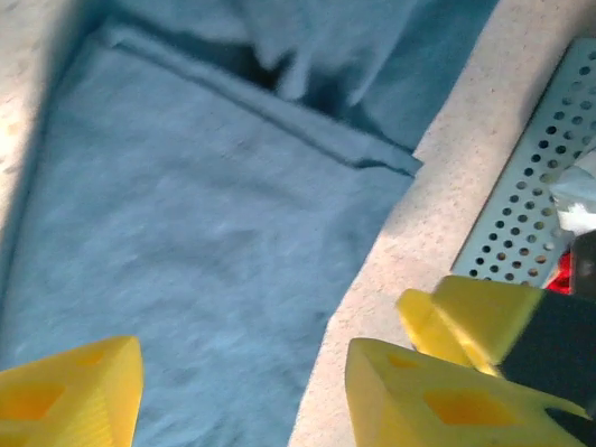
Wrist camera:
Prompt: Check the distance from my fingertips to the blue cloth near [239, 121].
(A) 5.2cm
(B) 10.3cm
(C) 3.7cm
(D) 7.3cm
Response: (B)

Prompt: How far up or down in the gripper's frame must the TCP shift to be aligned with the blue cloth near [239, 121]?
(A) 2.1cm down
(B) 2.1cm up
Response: (B)

